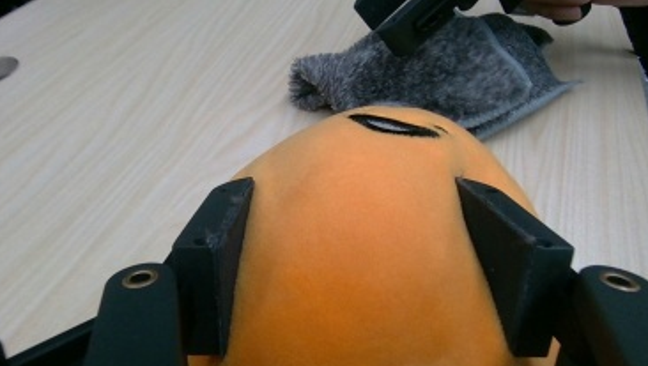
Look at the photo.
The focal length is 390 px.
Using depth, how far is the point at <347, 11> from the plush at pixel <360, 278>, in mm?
In the real scene, the point at <347, 11> and the plush at pixel <360, 278> are separated by 341 millimetres, point to point.
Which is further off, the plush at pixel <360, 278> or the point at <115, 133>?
Between the point at <115, 133> and the plush at pixel <360, 278>, the one that lies farther from the camera is the point at <115, 133>.
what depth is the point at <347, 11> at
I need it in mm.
Measured from the camera, the point at <347, 11> is 364 millimetres away.
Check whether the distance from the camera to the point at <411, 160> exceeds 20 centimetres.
no
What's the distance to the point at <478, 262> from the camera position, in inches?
The distance between the lens and the point at <478, 262> is 3.3 inches.
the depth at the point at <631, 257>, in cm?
The distance from the camera to the point at <631, 257> is 18.8 centimetres.
